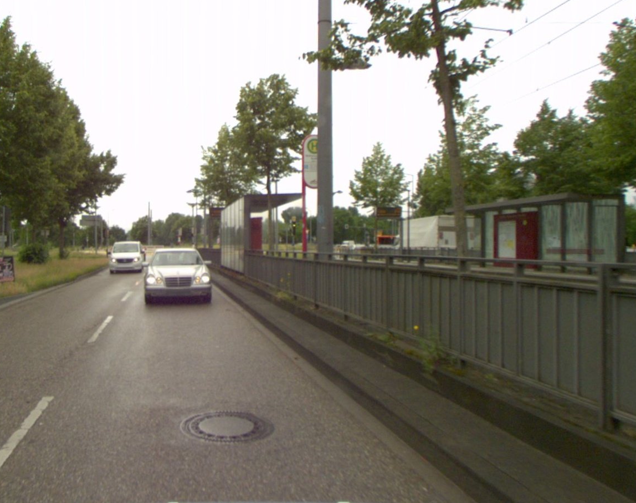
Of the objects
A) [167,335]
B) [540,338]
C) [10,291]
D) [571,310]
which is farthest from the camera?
[10,291]

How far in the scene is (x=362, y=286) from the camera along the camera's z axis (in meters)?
6.83

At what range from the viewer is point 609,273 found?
65.6ft

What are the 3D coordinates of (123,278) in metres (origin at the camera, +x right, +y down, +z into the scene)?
(-9.79, 1.34, 23.87)

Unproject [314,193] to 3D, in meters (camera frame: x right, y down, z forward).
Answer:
(-0.19, -1.26, 11.42)

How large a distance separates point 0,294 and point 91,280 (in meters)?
8.85

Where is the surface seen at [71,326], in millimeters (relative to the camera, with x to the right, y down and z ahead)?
(-5068, 1566, 9489)

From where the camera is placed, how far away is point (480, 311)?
450 cm

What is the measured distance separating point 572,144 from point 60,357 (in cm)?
3879

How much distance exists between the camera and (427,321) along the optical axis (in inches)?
207

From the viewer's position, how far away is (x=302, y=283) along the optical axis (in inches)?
374

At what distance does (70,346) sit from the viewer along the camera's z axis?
7557 millimetres

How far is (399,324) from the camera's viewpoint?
5.90 metres

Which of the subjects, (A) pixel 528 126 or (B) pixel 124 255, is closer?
(B) pixel 124 255

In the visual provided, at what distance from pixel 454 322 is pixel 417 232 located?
124 feet

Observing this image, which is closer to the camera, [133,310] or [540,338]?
[540,338]

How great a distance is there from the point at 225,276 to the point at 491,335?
16.8 m

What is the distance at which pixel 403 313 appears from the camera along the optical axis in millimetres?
5759

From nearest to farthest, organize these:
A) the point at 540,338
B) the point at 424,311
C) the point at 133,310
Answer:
1. the point at 540,338
2. the point at 424,311
3. the point at 133,310

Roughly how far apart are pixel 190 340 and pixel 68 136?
68.9 feet

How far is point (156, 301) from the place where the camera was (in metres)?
12.0

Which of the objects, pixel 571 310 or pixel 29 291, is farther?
pixel 29 291

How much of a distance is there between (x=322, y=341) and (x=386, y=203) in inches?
1168
